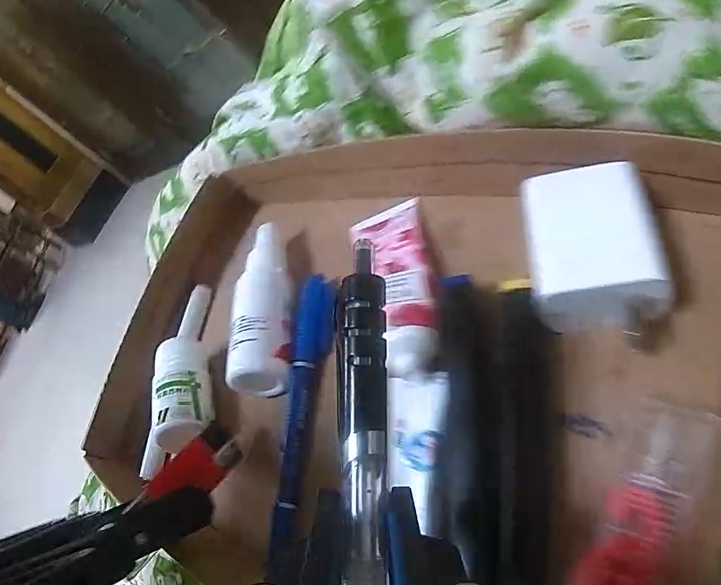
[INFO] the point at x=45, y=278 distance to camera: 2733 mm.
[INFO] deeper object, the point at x=149, y=208 vs the point at x=703, y=257: The point at x=149, y=208.
[INFO] dist the point at x=149, y=208 to the point at x=526, y=173: 2209 mm.
[INFO] the point at x=377, y=375 range from camera: 113 mm.
[INFO] the point at x=609, y=439 depth from viewpoint: 137 mm.
[INFO] nearest pick (the point at x=144, y=135, the point at x=526, y=173): The point at x=526, y=173.
[INFO] estimated 3D distance, the point at x=703, y=257 to the point at x=45, y=278: 3425 mm.
